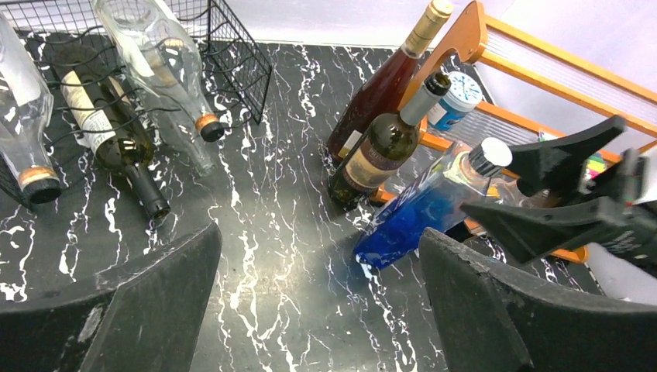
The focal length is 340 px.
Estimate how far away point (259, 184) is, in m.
0.572
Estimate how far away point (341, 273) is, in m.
0.549
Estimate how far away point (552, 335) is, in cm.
6.2
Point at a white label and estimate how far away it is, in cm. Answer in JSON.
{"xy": [92, 120], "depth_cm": 44.5}
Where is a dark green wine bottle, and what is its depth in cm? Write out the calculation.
Location: (384, 147)
Edge pixels: (371, 124), (412, 154)
Size in the image = √((412 − 371)² + (154 − 124)²) = 51 px
Real size ≈ 7.0 cm
Depth = focal length × real size / size in the image = 340 × 7.0 / 51 = 46.7 cm
